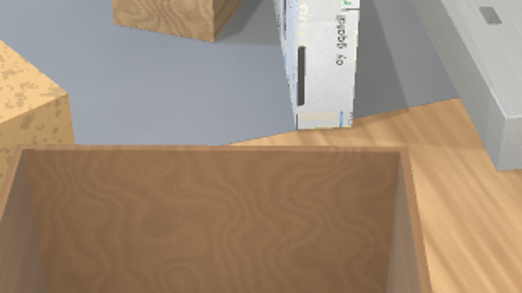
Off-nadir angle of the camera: 52 degrees
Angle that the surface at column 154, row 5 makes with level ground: 90 degrees
